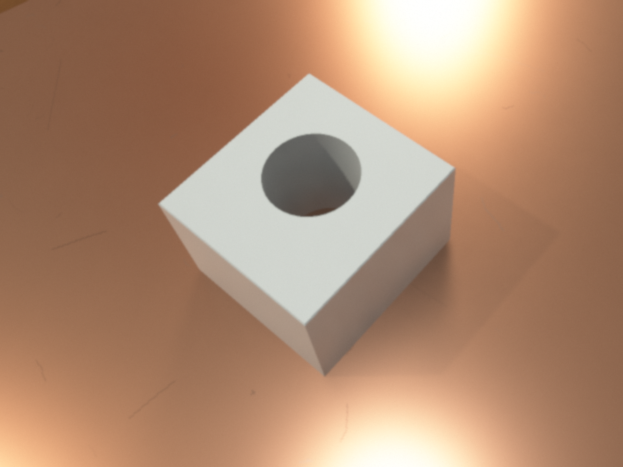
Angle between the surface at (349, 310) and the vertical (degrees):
0
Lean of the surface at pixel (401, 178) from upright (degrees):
90
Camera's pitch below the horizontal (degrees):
59
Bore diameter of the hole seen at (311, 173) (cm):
3.9
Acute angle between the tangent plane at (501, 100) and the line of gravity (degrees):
90
